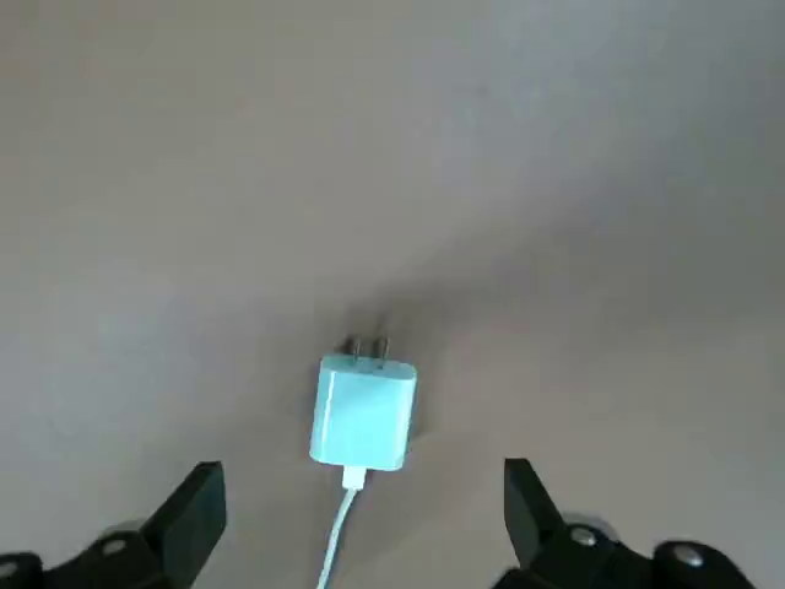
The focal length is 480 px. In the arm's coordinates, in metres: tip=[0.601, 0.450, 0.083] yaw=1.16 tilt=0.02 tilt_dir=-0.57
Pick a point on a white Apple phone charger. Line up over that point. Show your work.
White Apple phone charger: at (364, 410)
Going straight down, the gripper lands at: (375, 408)
Error right in the image: about -0.004 m
Error up in the image: about -0.001 m
Image right, in the arm's axes = (cos(yaw), sin(yaw)) = (cos(1.16), sin(1.16)) = (0.399, 0.917)
Image up, in the arm's axes = (-sin(yaw), cos(yaw)) = (-0.917, 0.399)
Move = error right * image right + error up * image up = -0.004 * (0.399, 0.917) + (-0.001) * (-0.917, 0.399) = (-0.001, -0.004) m
New position = tip + move = (0.601, 0.450) + (-0.001, -0.004) = (0.600, 0.446) m
Length of the move = sqrt((-0.001)^2 + (-0.004)^2) = 0.004 m
Lined up already (within 0.02 m)? 0.004 < 0.02, so yes
